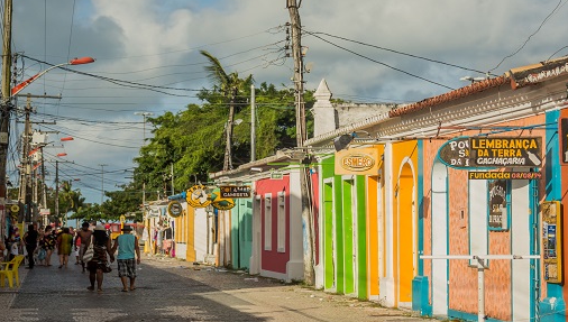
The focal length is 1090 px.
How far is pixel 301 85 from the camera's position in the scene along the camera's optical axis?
2724cm

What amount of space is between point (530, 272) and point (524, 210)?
90 cm

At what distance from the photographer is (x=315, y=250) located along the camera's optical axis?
92.4ft

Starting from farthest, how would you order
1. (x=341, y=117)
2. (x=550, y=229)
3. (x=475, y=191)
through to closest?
1. (x=341, y=117)
2. (x=475, y=191)
3. (x=550, y=229)

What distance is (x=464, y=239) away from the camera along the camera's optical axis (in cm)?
1697

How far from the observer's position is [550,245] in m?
13.5

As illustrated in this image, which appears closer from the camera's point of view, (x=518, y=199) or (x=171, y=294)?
(x=518, y=199)

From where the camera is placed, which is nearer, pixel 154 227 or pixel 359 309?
pixel 359 309

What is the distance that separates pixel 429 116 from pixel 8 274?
12629mm

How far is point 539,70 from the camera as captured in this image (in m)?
13.4

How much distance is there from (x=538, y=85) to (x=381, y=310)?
23.2 feet

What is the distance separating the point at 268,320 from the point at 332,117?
17.9 metres

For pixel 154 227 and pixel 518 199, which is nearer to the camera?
pixel 518 199

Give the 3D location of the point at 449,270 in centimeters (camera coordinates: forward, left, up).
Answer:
(1760, -270, -180)

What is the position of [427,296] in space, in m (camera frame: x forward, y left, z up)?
(18.35, -2.43, -2.31)

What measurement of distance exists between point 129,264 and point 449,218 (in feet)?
32.2

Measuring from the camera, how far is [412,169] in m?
19.7

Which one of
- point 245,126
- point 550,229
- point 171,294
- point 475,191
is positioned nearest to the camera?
point 550,229

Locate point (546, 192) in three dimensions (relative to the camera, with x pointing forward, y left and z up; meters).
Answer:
(13.96, -3.40, -0.41)

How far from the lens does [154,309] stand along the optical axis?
19597 millimetres

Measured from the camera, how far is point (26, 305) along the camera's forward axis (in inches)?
808

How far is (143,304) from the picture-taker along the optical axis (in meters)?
20.8

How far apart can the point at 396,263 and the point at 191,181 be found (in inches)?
1874
